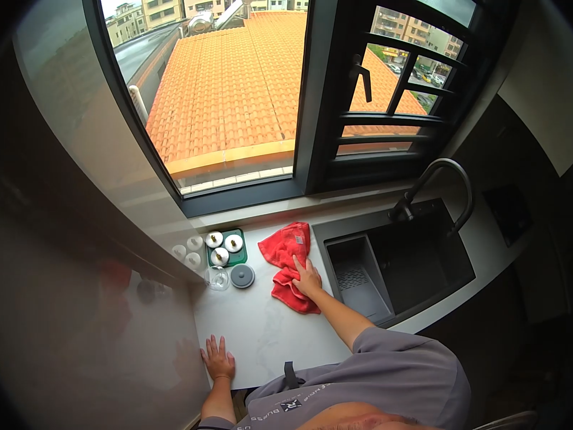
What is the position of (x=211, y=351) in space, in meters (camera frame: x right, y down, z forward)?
(-0.260, 0.464, 0.612)

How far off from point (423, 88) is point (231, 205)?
2.712 feet

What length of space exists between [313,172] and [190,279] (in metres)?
0.55

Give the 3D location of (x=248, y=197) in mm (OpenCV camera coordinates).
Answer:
(-150, -69, 857)

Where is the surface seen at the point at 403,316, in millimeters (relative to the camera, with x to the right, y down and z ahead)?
(453, 394, 701)

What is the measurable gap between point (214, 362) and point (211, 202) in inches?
23.73

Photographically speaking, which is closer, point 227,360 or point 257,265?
point 227,360

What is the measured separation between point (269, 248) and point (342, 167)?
40.5 cm

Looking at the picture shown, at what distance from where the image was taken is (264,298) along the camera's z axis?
2.384ft

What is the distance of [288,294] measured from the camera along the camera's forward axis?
0.71 meters

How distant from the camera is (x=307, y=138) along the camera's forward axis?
0.64 m

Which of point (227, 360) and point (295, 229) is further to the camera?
point (295, 229)

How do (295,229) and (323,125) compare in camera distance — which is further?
(295,229)

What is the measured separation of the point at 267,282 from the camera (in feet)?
2.46

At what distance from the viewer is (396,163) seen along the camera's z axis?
0.86 meters

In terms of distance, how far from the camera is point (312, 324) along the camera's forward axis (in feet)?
2.23

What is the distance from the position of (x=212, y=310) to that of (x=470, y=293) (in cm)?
220.9

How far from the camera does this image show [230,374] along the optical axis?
0.57m

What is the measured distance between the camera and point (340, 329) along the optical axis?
18.90 inches

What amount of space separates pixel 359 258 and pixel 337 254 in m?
0.12

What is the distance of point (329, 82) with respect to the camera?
0.44 metres
